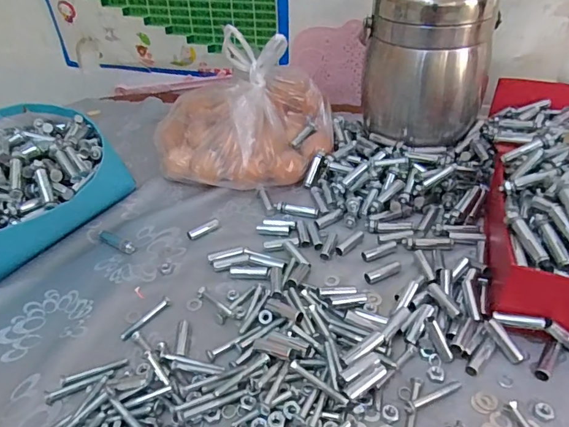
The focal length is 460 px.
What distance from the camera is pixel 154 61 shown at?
2.832 feet

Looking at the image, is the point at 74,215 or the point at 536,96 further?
the point at 536,96

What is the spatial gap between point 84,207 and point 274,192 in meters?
0.23

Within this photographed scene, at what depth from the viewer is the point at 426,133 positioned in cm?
61.3

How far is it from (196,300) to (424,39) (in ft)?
1.35

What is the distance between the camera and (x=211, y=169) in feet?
1.93

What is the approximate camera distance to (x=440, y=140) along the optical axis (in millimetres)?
609

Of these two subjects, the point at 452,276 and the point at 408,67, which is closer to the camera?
the point at 452,276

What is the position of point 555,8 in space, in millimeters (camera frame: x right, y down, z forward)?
(383, -289, 650)

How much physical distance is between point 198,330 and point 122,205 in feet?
0.76

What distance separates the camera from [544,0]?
650 millimetres

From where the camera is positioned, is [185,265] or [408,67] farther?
[408,67]

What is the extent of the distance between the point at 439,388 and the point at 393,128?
1.212 ft

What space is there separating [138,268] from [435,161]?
0.38 m

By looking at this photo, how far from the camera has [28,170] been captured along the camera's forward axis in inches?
18.50

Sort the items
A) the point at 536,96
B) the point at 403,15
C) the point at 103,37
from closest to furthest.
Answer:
1. the point at 403,15
2. the point at 536,96
3. the point at 103,37

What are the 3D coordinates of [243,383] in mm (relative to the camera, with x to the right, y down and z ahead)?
(-34, 138, 370)

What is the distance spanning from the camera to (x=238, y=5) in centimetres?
76.1

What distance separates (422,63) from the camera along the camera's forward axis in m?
0.58

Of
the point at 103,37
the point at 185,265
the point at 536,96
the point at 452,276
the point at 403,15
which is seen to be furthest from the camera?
the point at 103,37

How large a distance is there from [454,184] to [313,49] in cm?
36.9

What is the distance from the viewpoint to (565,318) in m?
0.40

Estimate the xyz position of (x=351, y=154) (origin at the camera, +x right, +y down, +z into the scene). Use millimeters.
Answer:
(90, -80, 618)
